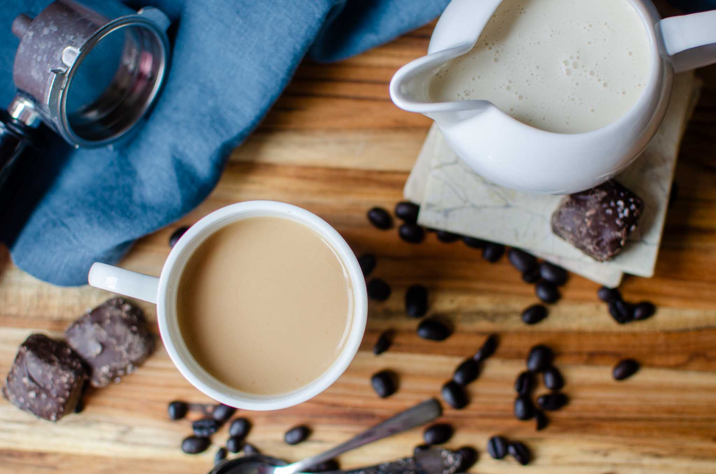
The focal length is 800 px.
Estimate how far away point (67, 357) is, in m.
0.38
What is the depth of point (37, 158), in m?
0.38
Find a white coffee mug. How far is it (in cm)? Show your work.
Position in the image: (172, 280)
Edges: (88, 278), (365, 323)
Size in the image = √((365 - 88)² + (323 - 278)²) = 281 px
Actual size ≈ 11.2 cm
Distance from the camera = focal length × actual size / size in the image = 800 × 11.2 / 281 = 31.9 cm
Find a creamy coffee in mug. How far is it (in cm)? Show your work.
Position in the image: (265, 306)
Edges: (232, 223), (299, 387)
Size in the image = √((299 - 232)² + (387 - 223)²) = 177 px
Actual size ≈ 7.4 cm
Distance from the camera = focal length × actual size / size in the image = 800 × 7.4 / 177 = 33.4 cm
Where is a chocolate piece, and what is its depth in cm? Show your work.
Position in the image: (598, 219)
Edges: (555, 233), (643, 205)
Size in the image = √((643 - 555)² + (233 - 205)²) = 92 px
Actual size ≈ 4.1 cm
Distance from the camera = focal length × actual size / size in the image = 800 × 4.1 / 92 = 35.7 cm
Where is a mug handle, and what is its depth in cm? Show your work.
Position in the image: (124, 282)
Edges: (90, 272), (157, 291)
Size in the image = √((157 - 90)² + (291 - 272)²) = 70 px
Actual size ≈ 2.8 cm
Distance from the camera = focal length × actual size / size in the image = 800 × 2.8 / 70 = 32.0 cm
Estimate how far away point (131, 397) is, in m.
0.40
